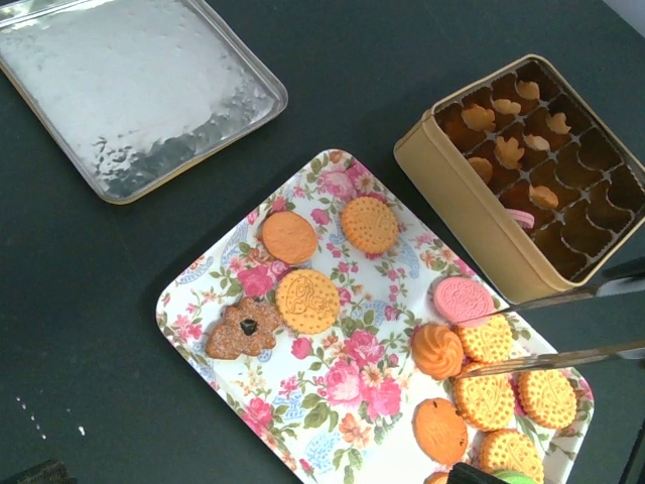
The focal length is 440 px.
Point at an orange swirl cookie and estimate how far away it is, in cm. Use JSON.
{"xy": [436, 345], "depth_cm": 32.3}
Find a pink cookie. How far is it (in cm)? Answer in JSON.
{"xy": [463, 301], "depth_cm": 34.2}
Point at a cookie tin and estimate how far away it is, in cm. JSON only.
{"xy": [537, 261], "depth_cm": 32.9}
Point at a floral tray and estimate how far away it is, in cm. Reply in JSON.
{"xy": [327, 393], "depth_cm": 30.1}
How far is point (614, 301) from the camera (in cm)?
40.5
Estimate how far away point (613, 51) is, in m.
0.559
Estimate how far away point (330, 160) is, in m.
0.367
